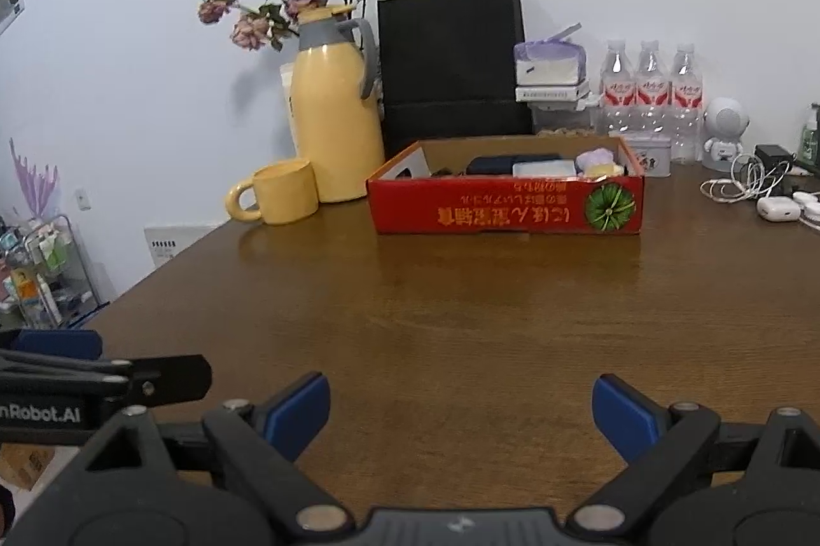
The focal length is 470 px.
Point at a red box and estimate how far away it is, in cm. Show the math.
Location: (420, 203)
Endpoints: (368, 184), (644, 185)
Span in pixels = sqrt((644 - 368)^2 + (185 - 184)^2) = 276 px
Physical span: about 31.9 cm
Distance = focal length * physical span / span in pixels = 470 * 31.9 / 276 = 54.3 cm
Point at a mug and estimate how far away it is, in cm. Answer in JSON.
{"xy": [282, 186], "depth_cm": 64.4}
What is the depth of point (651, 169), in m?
0.715
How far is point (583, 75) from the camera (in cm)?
69.9
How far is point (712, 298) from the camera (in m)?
0.386
